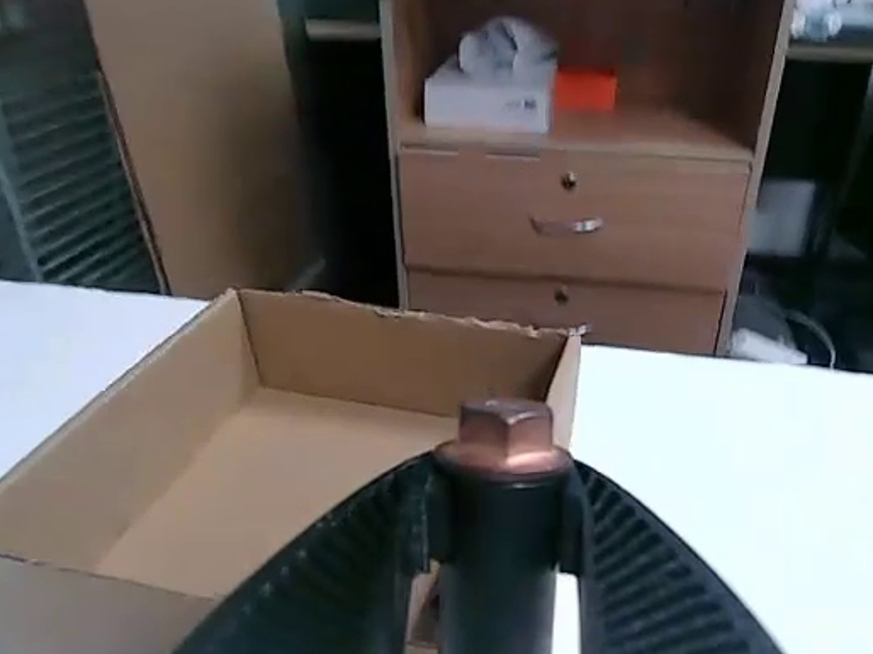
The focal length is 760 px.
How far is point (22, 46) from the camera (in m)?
0.945
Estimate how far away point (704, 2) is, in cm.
115.8
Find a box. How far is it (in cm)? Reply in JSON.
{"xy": [457, 101], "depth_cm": 110.6}
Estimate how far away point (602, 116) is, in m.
1.174
